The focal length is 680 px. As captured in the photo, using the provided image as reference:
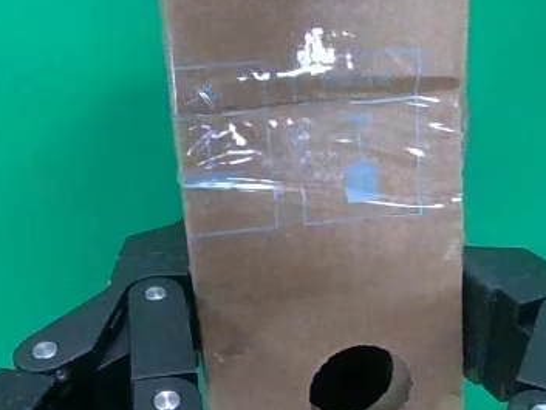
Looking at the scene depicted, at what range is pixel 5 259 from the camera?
0.418m

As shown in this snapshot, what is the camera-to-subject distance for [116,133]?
0.416 m

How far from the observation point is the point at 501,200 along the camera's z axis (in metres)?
0.462

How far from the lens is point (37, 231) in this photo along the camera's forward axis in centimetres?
41.7

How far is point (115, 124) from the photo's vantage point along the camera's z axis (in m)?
0.415

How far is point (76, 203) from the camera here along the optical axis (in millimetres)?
419

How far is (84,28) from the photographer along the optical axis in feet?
1.323

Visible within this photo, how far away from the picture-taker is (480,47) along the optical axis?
0.441 m

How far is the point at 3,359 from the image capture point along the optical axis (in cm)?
42.8
